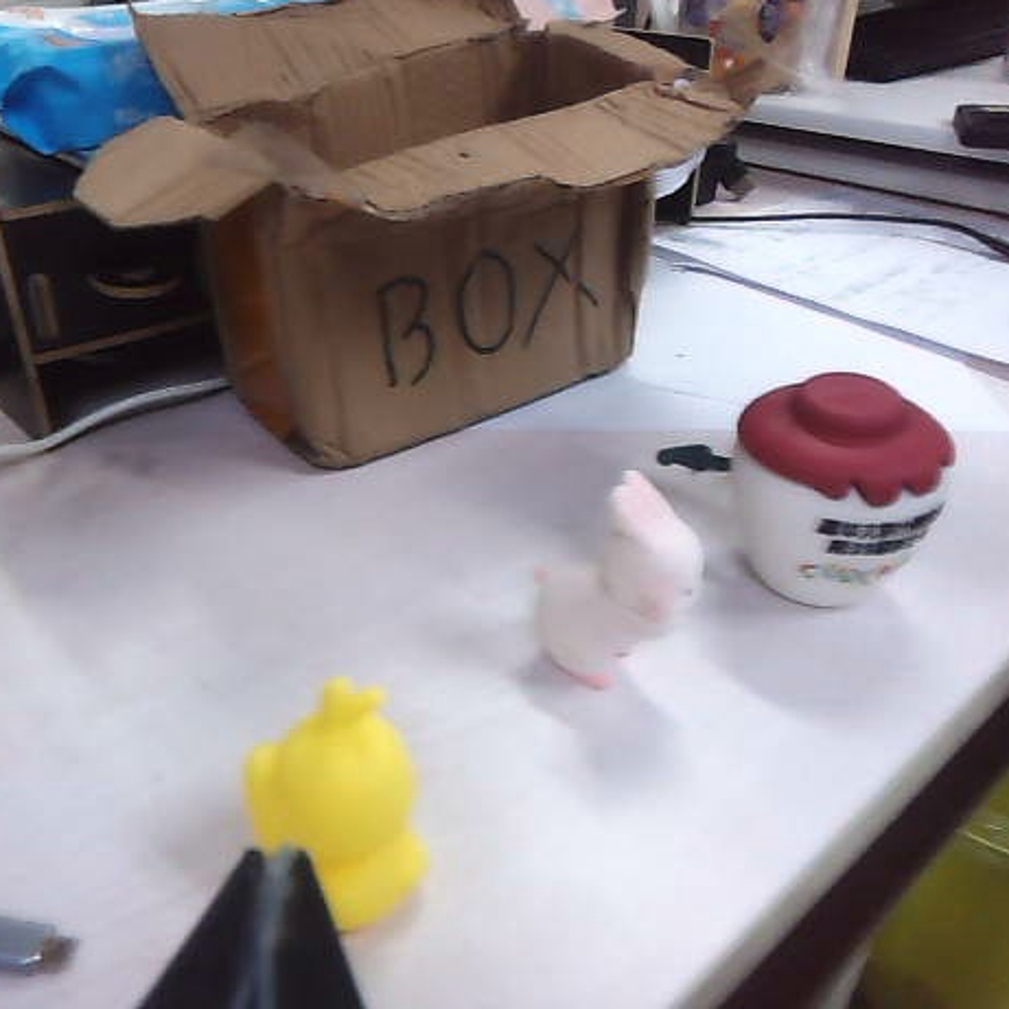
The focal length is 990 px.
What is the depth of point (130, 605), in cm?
36.3
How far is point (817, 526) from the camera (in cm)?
31.1
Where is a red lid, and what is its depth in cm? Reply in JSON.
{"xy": [837, 434], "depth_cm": 30.7}
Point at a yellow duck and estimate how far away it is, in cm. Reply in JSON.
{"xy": [331, 791], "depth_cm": 23.1}
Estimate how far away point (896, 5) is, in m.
0.883
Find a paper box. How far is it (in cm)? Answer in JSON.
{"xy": [414, 167], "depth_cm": 35.3}
